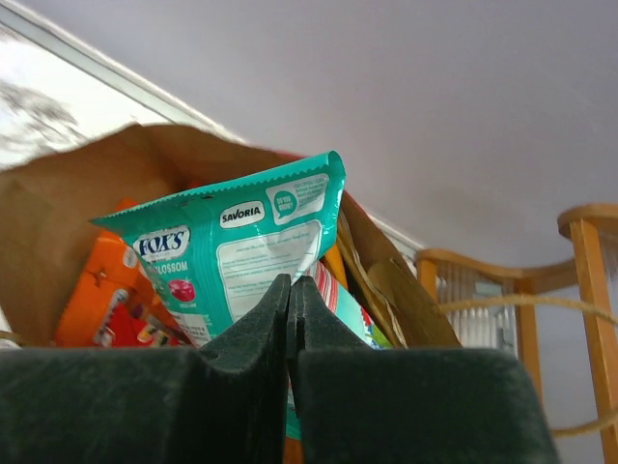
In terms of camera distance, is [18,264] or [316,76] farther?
[316,76]

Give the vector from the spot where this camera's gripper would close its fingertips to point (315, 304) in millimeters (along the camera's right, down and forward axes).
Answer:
(8, 1, -42)

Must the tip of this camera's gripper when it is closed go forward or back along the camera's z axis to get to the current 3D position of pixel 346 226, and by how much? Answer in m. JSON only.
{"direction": "forward", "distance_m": 0.116}

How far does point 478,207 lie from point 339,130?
0.666 feet

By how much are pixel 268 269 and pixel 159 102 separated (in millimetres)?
459

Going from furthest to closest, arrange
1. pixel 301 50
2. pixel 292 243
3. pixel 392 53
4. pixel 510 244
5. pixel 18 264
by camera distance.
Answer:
pixel 510 244 → pixel 301 50 → pixel 392 53 → pixel 18 264 → pixel 292 243

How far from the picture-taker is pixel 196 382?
0.106 ft

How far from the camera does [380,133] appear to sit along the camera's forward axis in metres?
0.450

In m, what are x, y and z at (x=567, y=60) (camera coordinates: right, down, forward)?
(0.211, -0.142, 0.309)

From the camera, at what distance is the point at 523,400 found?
32 millimetres

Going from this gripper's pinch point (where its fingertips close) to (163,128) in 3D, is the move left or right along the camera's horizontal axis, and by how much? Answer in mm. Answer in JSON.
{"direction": "left", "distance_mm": 88}

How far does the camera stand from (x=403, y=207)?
54.0cm

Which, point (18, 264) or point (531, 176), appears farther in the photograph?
point (531, 176)

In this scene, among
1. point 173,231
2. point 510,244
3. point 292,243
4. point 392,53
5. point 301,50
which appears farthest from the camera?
point 510,244

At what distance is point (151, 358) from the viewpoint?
0.033 meters

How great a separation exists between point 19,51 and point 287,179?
53.3 cm

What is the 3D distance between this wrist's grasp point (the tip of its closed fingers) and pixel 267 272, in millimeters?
14

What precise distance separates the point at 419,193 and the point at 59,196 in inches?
15.90

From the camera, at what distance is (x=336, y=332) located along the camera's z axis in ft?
0.285

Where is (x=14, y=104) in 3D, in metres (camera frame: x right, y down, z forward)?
(-0.358, -0.155, 0.453)

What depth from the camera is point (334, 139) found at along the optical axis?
48.8 cm

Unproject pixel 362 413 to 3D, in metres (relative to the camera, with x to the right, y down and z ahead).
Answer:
(0.004, 0.015, 0.031)

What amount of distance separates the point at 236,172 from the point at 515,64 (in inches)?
10.17

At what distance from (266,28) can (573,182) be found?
1.186ft

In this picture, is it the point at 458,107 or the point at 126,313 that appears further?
the point at 458,107

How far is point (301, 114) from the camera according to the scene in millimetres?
475

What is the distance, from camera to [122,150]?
260 millimetres
